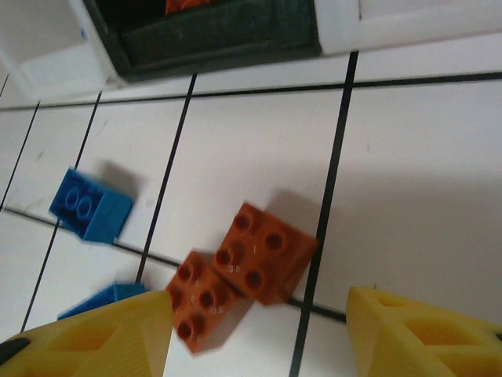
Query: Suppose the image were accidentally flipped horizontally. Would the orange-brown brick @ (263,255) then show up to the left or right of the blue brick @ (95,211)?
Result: left
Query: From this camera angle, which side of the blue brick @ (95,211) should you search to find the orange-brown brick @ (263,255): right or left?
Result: right
